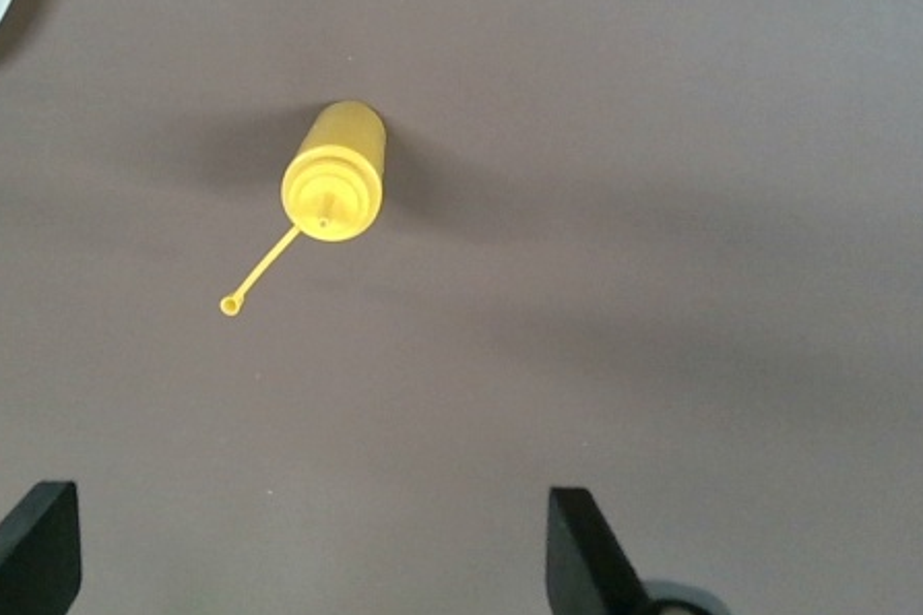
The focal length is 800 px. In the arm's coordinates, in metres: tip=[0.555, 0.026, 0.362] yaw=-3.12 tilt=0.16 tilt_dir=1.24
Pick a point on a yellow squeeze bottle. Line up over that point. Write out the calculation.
Yellow squeeze bottle: pixel (333, 178)
Where the gripper would land: (369, 222)
Gap right in the image ≈ -0.016 m
Gap up in the image ≈ 0.020 m
Image right, in the arm's axes = (cos(yaw), sin(yaw)) = (cos(-3.12), sin(-3.12)) = (-1.000, -0.022)
Image up, in the arm's axes = (-sin(yaw), cos(yaw)) = (0.022, -1.000)
Move = gap right × image right + gap up × image up = -0.016 × (-1.000, -0.022) + 0.020 × (0.022, -1.000) = (0.016, -0.020) m
Target = tip + move = (0.555, 0.026) + (0.016, -0.020) = (0.571, 0.006) m
Length of the move = √(0.016² + (-0.020)²) = 0.026 m
Lined up before the move (within 0.02 m)? 0.026 ≥ 0.02, so no
